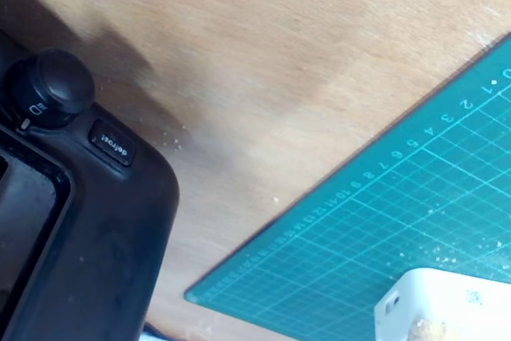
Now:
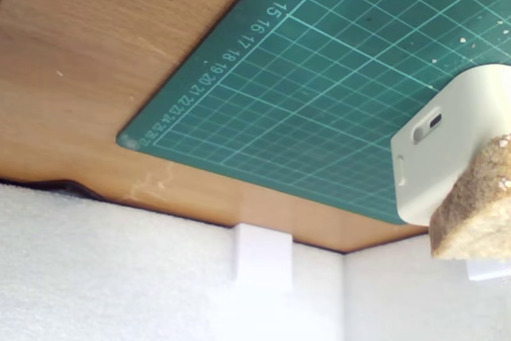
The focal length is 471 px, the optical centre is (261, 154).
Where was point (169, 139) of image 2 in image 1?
[220, 297]
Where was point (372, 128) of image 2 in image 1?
[359, 299]
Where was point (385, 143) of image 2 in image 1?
[371, 310]
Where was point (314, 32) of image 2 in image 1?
[312, 244]
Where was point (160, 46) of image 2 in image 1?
[221, 245]
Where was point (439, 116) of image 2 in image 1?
[398, 297]
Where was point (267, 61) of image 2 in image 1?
[285, 256]
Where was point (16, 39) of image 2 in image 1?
hidden
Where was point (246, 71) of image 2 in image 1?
[272, 261]
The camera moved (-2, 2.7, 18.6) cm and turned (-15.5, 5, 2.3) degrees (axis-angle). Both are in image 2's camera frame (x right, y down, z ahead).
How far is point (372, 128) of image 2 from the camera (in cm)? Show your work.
Match in image 1: (359, 299)
Lens distortion: small
Without the rotation = (359, 299) rotated by (15.5, -5, -2.3) degrees = (316, 163)
Shift in x = 316 − 372 = -56 px
Pixels from centre = 316 − 261 = 55 px
Depth = (focal length × move right − pixels from centre × move ahead) ÷ shift = (471 × (-2) − 55 × 18.6) ÷ (-56) = (-942 − 1023) ÷ (-56) = -1965 ÷ (-56) = 35.1 cm
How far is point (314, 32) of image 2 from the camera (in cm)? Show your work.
Match in image 1: (312, 244)
Lens distortion: small
Without the rotation = (312, 244) rotated by (15.5, -5, -2.3) degrees = (271, 114)
Shift in y = 114 − 32 = 82 px
Pixels from centre = 114 − 154 = -40 px
Depth = (focal length × move down − pixels from centre × move ahead) ÷ shift = (471 × 2.7 − (-40) × 18.6) ÷ 82 = (1271.7 − (-744)) ÷ 82 = 2015.7 ÷ 82 = 24.6 cm
